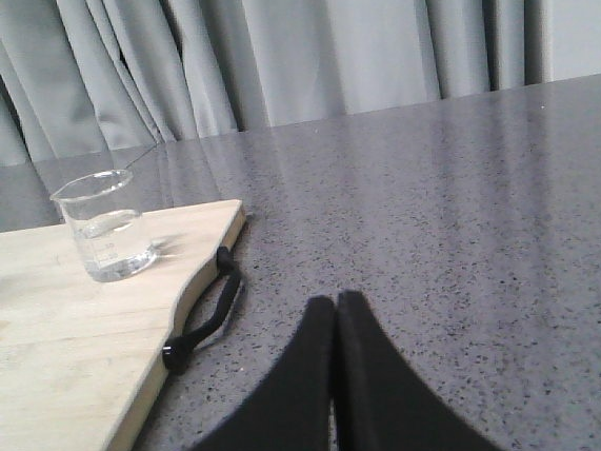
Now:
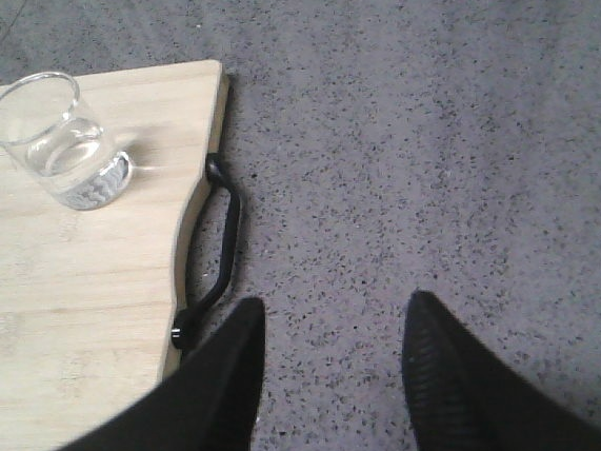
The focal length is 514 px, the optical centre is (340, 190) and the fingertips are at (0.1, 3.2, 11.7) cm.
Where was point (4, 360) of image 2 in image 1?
[8, 372]
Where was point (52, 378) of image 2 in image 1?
[47, 380]
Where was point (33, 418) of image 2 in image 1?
[19, 407]
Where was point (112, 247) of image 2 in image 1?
[125, 300]
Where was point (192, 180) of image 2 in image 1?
[203, 259]
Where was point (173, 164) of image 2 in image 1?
[189, 252]
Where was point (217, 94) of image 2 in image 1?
[235, 216]
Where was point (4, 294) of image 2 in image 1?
[23, 333]
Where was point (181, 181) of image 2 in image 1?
[194, 260]
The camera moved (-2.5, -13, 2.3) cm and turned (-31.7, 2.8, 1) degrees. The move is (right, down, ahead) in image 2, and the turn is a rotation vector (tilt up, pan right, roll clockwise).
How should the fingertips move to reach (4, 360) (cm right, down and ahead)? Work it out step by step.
Match in image 1: (8, 372)
Lens distortion: small
Without the rotation = (8, 372) rotated by (31.7, -2.8, -1) degrees = (-14, 86)
Shift in y = 86 - 360 = -274 px
Pixels from centre = 86 - 190 = -104 px
Depth = (focal length × move down - pixels from centre × move ahead) / shift = (514 × (-13) - (-104) × 2.3) / (-274) = (-6682 - (-239.2)) / (-274) = -6442.8 / (-274) = 23.5 cm
Right of the camera ≈ -15.2 cm
Down from the camera ≈ 7.7 cm
From the fingertips = (right, down, depth) - fingertips = (-15.2, 7.7, 23.5) - (0.1, 3.2, 11.7) = (-15.3, 4.5, 11.8) cm
Would closing now pinch that exact spot? no
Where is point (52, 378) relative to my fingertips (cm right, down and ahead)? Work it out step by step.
Match in image 1: (47, 380)
Lens distortion: small
Without the rotation = (47, 380) rotated by (31.7, -2.8, -1) degrees = (28, 93)
Shift in y = 93 - 378 = -285 px
Pixels from centre = 93 - 190 = -97 px
Depth = (focal length × move down - pixels from centre × move ahead) / shift = (514 × (-13) - (-97) × 2.3) / (-285) = (-6682 - (-223.1)) / (-285) = -6458.9 / (-285) = 22.7 cm
Right of the camera ≈ -12.6 cm
Down from the camera ≈ 8.2 cm
From the fingertips = (right, down, depth) - fingertips = (-12.6, 8.2, 22.7) - (0.1, 3.2, 11.7) = (-12.7, 5.0, 11.0) cm
Would closing now pinch that exact spot? no
